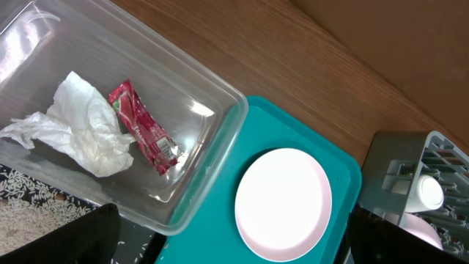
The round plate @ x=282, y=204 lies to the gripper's right.
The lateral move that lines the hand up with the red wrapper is 0.125 metres to the left.
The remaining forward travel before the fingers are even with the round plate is 0.247 metres.
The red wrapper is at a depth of 0.320 metres.
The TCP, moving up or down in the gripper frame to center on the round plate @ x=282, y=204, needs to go 0.222 metres down.
